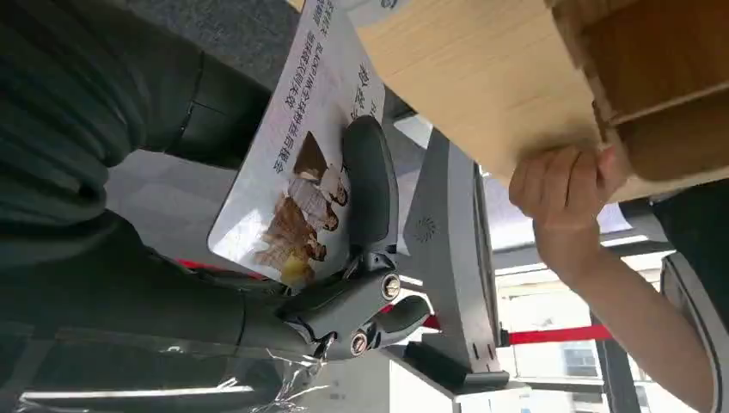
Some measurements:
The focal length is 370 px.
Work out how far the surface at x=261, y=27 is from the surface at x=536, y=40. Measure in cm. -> 108
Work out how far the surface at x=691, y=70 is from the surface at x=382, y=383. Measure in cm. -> 319
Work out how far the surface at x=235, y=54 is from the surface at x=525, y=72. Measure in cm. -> 118
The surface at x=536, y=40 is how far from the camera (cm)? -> 26
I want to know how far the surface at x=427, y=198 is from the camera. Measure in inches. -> 54
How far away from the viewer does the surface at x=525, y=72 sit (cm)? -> 29
